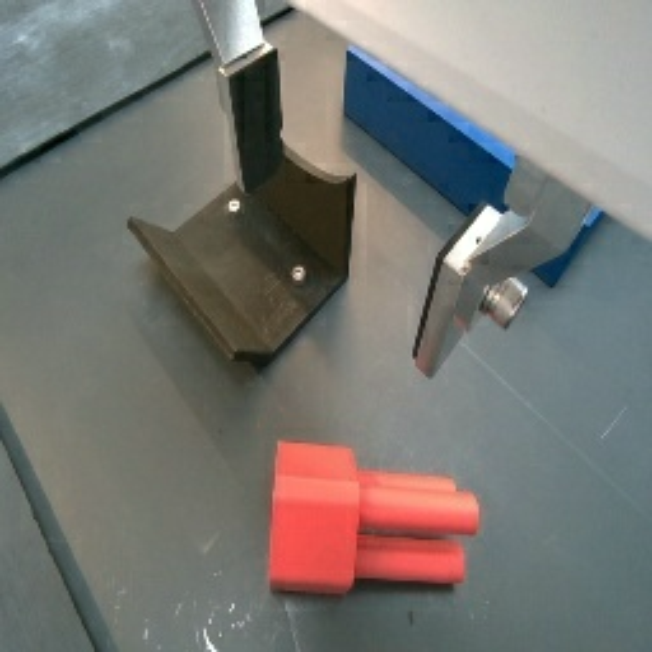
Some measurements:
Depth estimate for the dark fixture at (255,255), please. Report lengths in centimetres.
30.3
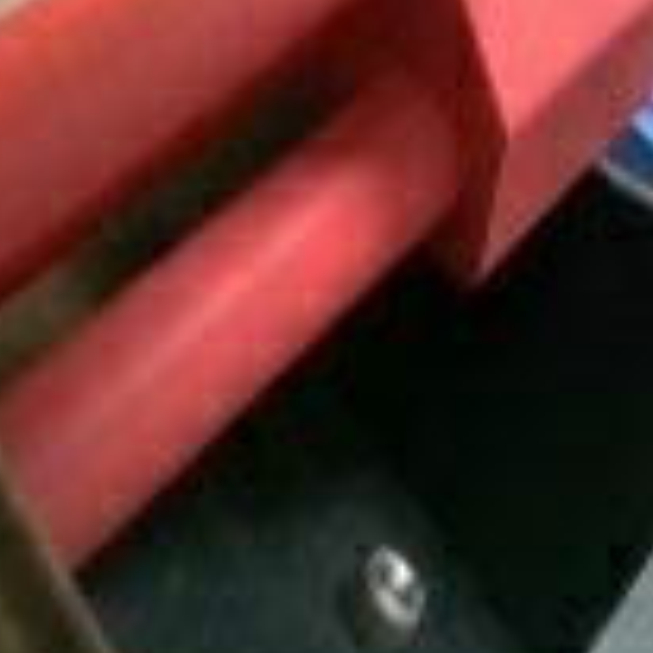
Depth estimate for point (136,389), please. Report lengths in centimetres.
10.7
